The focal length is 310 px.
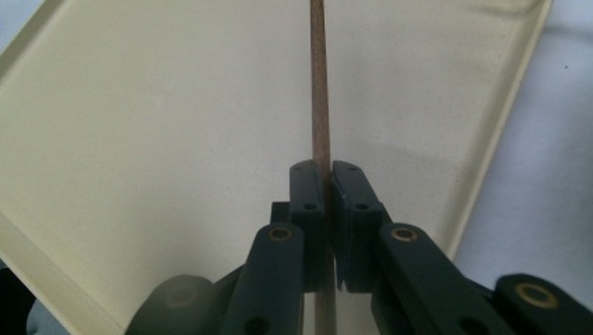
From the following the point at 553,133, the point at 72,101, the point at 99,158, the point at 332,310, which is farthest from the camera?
the point at 72,101

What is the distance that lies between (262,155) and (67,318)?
12.9cm

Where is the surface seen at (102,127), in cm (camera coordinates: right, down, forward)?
(-13.4, -2.7, 21.0)

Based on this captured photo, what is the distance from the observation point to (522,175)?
0.124 metres

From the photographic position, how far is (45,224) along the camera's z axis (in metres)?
0.196

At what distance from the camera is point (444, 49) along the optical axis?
0.150m

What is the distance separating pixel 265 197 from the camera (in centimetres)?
15.4

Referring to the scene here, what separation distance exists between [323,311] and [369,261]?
0.023 meters

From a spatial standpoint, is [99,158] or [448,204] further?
[99,158]

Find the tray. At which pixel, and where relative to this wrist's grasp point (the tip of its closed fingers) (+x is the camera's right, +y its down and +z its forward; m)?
[175,126], offset (-0.084, -0.032, 0.077)

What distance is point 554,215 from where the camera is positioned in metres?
0.116

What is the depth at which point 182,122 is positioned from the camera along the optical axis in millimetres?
188

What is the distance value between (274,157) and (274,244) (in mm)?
95

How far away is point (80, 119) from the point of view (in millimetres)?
220

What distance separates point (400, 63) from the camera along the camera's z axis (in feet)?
0.508

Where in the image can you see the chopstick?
(319, 84)

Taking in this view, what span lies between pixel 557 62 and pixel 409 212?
3.71 inches

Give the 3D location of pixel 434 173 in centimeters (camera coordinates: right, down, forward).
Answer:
(6.0, 0.3, 13.2)

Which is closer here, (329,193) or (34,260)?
(329,193)
